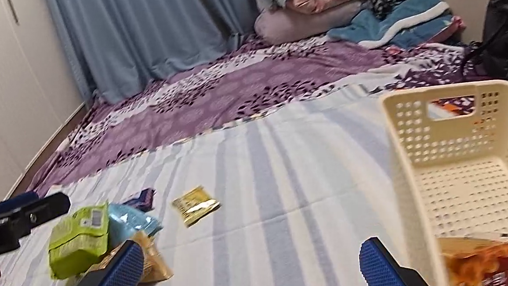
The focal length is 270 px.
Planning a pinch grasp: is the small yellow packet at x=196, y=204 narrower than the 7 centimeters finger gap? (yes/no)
yes
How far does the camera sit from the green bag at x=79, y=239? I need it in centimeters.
28.8 centimeters
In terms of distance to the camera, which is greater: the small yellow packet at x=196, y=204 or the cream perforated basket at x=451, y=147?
the small yellow packet
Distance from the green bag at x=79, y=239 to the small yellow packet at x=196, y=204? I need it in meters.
0.174 meters
